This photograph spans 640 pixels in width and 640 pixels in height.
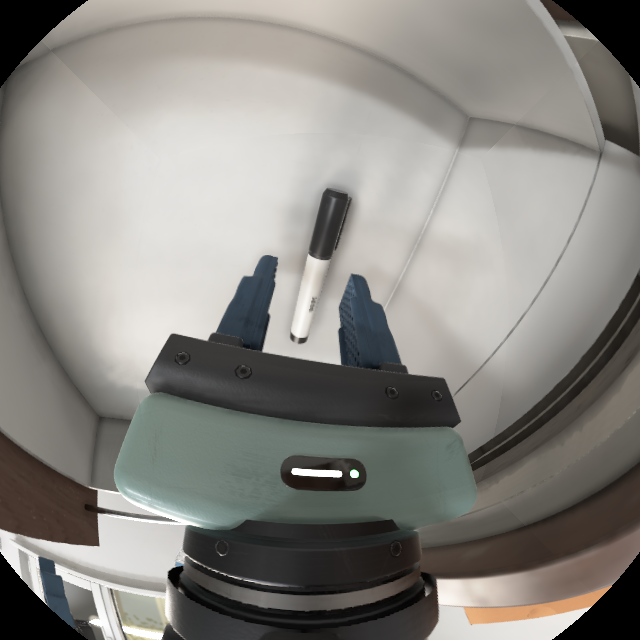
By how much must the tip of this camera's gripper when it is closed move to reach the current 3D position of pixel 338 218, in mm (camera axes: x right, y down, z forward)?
(18, -43, -6)

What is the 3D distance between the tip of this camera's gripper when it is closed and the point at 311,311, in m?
0.05

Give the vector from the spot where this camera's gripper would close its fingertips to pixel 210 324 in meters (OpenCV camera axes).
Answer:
(-0.090, 0.027, 0.043)

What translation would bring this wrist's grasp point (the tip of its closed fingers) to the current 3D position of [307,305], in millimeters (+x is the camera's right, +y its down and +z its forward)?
(-4, 12, 38)

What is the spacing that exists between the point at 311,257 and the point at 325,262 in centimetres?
1.1

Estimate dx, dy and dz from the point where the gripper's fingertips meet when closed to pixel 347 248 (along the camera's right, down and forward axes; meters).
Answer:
(0.028, -0.034, 0.032)

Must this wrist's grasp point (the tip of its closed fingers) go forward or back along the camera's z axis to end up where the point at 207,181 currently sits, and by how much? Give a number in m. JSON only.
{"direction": "back", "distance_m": 0.032}

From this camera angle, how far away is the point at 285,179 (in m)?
0.13

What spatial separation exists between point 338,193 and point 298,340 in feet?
0.43

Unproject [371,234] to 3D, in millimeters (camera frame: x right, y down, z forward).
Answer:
(41, -69, 180)

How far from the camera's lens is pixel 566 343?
0.08 m

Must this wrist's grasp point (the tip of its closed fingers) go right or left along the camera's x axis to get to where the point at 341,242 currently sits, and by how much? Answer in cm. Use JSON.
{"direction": "right", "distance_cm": 2.3}

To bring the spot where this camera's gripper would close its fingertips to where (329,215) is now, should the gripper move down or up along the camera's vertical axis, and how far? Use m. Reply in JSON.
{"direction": "up", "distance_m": 0.044}

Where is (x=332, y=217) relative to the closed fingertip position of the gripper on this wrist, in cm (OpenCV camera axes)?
(1.4, -4.3, -0.8)

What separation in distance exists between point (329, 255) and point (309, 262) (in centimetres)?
1.6

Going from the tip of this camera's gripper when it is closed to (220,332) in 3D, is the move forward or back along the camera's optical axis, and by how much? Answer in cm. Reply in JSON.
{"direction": "back", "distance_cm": 7.1}

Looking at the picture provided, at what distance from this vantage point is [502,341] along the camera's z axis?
0.12m

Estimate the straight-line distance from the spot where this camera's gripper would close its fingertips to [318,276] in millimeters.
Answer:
24

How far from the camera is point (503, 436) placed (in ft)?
1.23

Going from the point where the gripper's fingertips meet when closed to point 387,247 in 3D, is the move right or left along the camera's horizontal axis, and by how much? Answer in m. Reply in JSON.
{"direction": "right", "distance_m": 0.064}
